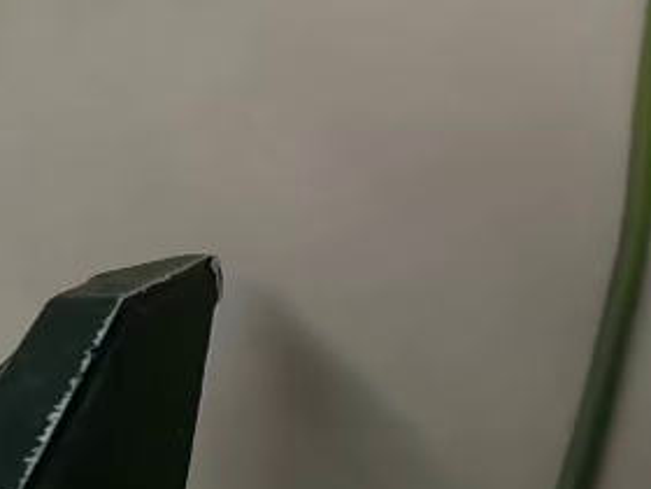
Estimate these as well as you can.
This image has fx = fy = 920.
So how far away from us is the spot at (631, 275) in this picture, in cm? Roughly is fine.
About 11 cm

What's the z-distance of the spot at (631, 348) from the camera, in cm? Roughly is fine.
About 11 cm

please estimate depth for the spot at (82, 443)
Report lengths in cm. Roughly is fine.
About 7 cm

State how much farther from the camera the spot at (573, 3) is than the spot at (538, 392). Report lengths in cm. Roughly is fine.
About 2 cm

